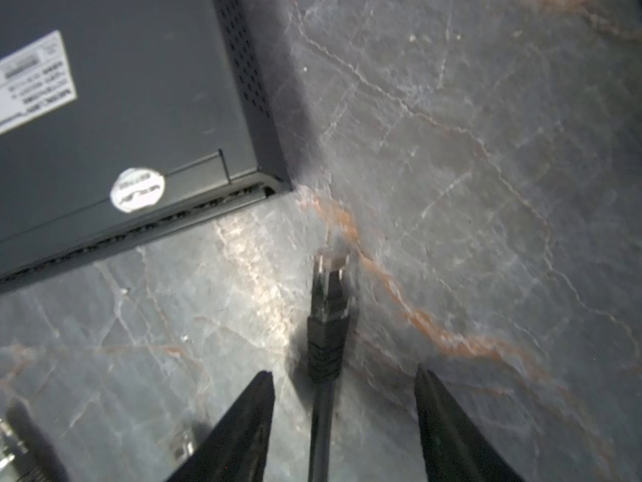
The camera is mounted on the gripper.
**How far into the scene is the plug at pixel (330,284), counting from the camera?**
I'd estimate 91 mm.

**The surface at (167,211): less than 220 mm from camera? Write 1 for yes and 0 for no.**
1

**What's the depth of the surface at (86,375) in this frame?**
Depth: 134 mm.

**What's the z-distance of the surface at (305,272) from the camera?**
Roughly 105 mm from the viewpoint.

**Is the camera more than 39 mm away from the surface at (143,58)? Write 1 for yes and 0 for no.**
1

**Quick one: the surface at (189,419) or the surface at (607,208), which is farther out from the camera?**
The surface at (189,419), it's more distant.

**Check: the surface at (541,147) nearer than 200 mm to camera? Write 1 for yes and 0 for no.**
1

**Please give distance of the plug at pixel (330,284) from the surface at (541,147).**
approx 82 mm

